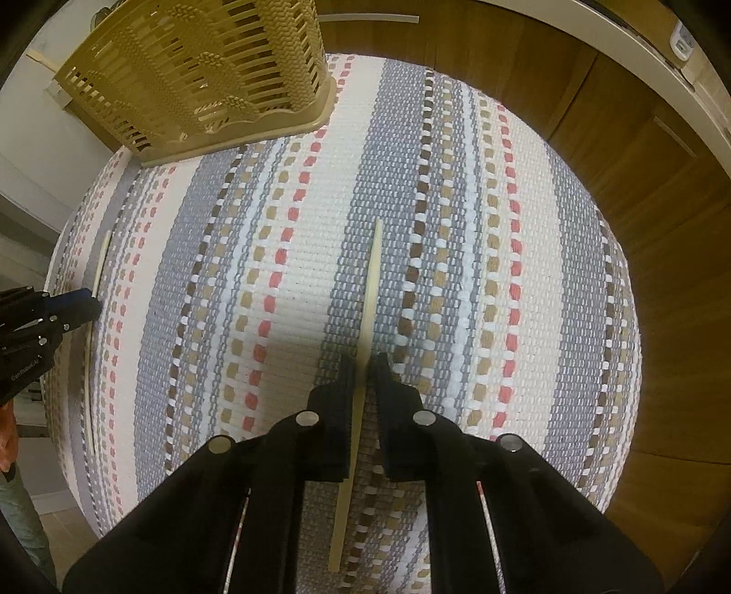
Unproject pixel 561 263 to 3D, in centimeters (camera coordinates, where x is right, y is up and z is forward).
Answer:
(11.2, 1.9, 13.1)

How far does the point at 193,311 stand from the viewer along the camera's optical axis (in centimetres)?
14.4

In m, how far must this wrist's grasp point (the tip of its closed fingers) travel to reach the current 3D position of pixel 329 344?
0.023

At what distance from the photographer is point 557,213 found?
0.449 feet

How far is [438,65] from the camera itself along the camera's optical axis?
25.7 centimetres

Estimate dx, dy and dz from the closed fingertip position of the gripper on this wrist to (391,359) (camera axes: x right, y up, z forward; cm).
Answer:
(1.2, 0.7, 0.0)

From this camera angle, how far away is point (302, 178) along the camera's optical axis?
0.156m

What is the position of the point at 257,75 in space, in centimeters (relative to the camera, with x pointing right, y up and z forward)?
(-6.0, 12.7, 11.4)

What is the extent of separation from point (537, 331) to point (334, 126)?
0.176 meters

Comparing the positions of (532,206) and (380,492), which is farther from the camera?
(532,206)

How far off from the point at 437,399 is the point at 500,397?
1.30 inches

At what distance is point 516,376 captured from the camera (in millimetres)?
121

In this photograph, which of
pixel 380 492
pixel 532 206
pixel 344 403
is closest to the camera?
pixel 344 403

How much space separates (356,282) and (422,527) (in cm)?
13.5

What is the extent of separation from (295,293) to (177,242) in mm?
98

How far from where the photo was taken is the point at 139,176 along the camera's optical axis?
180 millimetres

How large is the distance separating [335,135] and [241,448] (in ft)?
0.581

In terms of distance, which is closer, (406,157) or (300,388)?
(300,388)

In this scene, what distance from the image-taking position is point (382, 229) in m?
0.144

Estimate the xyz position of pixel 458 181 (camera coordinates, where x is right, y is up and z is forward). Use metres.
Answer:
(0.054, 0.067, 0.146)

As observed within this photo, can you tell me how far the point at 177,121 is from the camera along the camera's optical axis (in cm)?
13.6

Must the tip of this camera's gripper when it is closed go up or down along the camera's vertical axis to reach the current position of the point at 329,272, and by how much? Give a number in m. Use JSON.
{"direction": "up", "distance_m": 0.050}

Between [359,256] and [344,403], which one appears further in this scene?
[359,256]

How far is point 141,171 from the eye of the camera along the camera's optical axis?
181mm

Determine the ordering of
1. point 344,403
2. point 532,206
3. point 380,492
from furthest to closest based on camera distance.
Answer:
point 532,206 → point 380,492 → point 344,403

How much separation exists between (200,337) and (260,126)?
141mm

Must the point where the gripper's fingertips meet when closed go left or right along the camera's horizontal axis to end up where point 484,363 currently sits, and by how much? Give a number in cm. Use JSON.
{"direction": "right", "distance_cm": 5.7}
